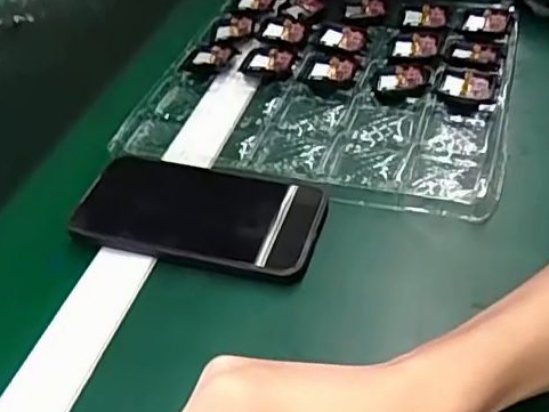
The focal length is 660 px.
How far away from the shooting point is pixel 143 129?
53.4 centimetres

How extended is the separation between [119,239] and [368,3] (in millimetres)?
327

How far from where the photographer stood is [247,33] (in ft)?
1.980

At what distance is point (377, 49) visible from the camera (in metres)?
0.564

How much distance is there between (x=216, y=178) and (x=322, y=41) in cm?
18.4

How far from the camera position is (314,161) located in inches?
18.65

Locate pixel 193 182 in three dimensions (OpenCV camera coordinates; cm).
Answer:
(-5.6, -1.7, 46.0)

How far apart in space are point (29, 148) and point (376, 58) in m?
0.689

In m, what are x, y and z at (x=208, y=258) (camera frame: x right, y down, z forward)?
(-0.041, 0.032, 0.411)

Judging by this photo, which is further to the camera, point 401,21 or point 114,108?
point 114,108

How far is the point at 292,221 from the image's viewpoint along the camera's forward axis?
426 millimetres

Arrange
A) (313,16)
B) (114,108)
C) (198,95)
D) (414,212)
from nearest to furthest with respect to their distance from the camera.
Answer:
1. (414,212)
2. (198,95)
3. (313,16)
4. (114,108)

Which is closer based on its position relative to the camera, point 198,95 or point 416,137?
point 416,137

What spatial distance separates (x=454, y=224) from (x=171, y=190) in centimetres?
19.3

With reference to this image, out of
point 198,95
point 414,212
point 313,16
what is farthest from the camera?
point 313,16

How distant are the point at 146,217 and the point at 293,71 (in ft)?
0.686

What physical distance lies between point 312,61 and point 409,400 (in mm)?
342

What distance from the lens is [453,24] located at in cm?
57.6

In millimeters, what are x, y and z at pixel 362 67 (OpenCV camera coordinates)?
(74, -116, 546)

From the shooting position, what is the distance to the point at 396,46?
0.555 meters

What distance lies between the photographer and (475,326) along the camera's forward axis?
0.306m

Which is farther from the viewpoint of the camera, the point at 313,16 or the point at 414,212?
the point at 313,16

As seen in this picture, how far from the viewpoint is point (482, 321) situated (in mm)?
307
